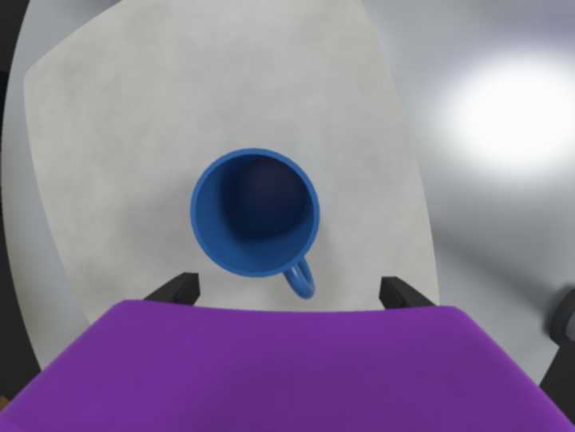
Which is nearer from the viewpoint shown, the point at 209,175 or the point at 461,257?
the point at 209,175

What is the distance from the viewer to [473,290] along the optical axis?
0.803 ft

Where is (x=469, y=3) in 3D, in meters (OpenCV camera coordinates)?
(0.189, -0.220, 0.190)

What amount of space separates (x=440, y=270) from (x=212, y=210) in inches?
8.37

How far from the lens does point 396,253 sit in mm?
238

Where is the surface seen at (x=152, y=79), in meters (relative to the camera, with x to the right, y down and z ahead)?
(-0.121, -0.123, 0.214)

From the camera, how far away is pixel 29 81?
21.2 centimetres

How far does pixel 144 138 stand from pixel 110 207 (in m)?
0.076

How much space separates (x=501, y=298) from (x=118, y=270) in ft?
1.364

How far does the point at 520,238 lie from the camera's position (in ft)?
0.766

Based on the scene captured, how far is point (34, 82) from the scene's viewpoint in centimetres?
21.2

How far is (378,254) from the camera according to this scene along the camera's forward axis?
23.9cm

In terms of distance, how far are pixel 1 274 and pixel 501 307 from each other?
2.166 m

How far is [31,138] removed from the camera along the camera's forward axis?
0.738ft

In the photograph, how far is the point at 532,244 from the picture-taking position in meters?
0.234

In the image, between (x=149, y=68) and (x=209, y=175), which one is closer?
(x=209, y=175)

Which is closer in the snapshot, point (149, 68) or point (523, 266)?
point (149, 68)

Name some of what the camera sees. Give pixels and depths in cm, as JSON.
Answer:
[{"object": "mug", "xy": [257, 217], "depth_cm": 23.1}]
